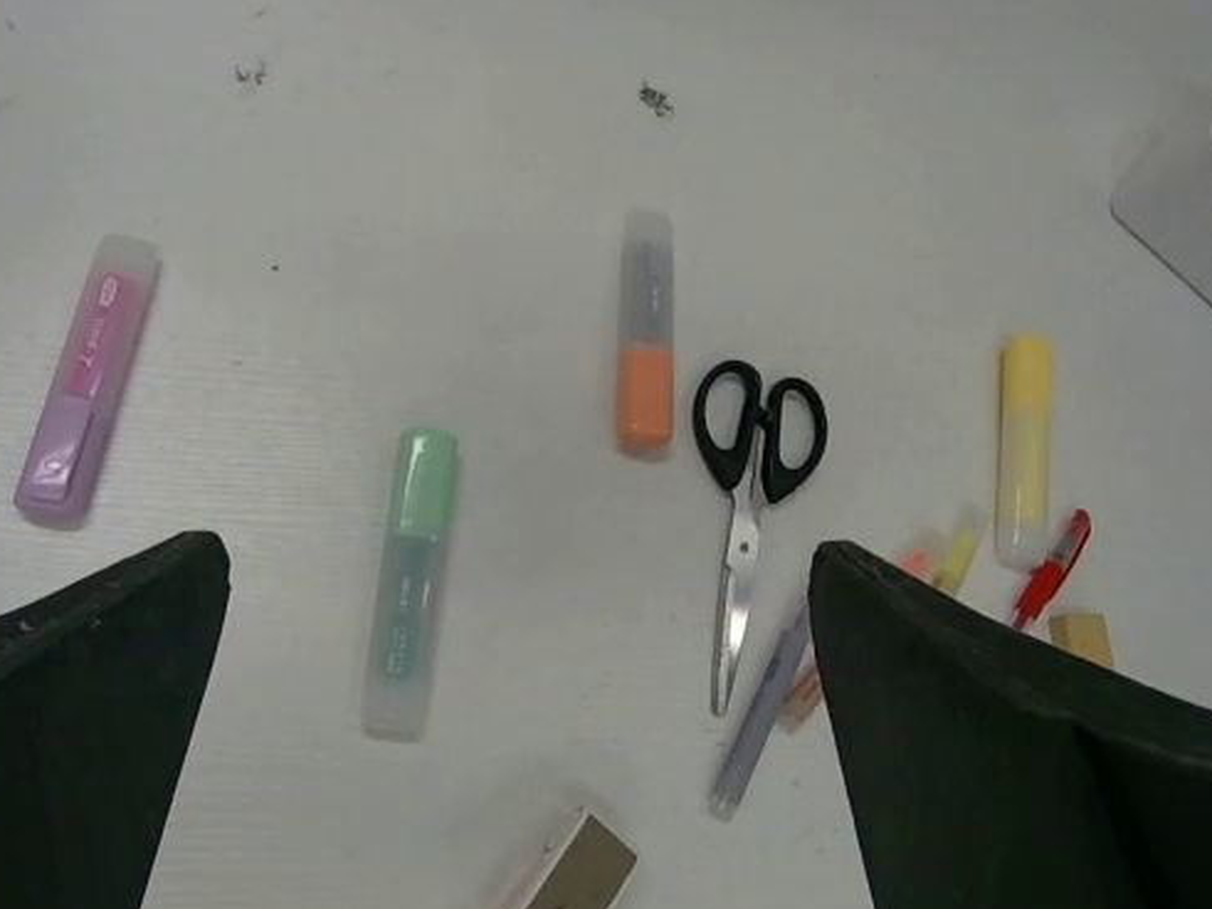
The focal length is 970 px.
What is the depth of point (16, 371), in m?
0.374
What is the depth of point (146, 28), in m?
0.436
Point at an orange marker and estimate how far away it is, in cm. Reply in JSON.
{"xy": [647, 233], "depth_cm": 46.4}
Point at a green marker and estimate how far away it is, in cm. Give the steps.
Position in the image: (396, 700)
Endpoints: (391, 737), (430, 428)
Span in the image = sqrt((430 - 391)**2 + (737 - 428)**2) = 311 px
Real span ~ 12.0 cm
Depth = focal length * real span / span in the image = 970 * 12.0 / 311 = 37.4 cm
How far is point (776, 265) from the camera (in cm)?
47.7
